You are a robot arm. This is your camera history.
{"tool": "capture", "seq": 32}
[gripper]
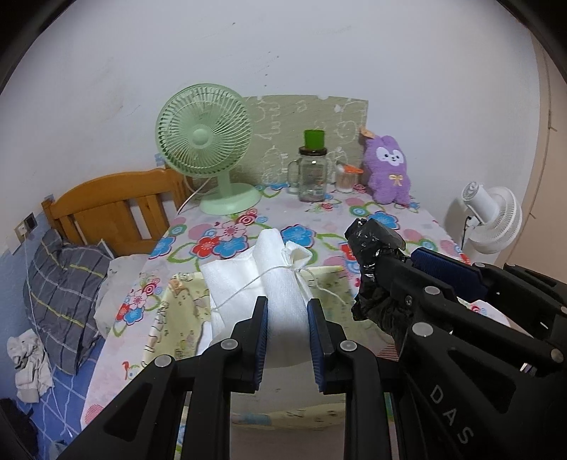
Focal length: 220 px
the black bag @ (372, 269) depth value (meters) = 0.122
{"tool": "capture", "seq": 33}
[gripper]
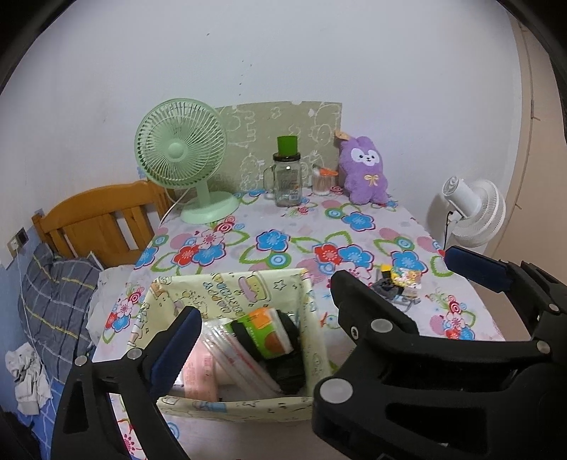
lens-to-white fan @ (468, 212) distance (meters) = 0.591
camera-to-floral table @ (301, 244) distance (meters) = 0.450
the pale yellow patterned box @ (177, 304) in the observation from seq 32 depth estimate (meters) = 0.215
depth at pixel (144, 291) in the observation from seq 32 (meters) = 0.329
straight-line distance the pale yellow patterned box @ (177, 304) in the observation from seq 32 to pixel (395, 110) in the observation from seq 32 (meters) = 0.745
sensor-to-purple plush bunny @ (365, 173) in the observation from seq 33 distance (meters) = 0.558
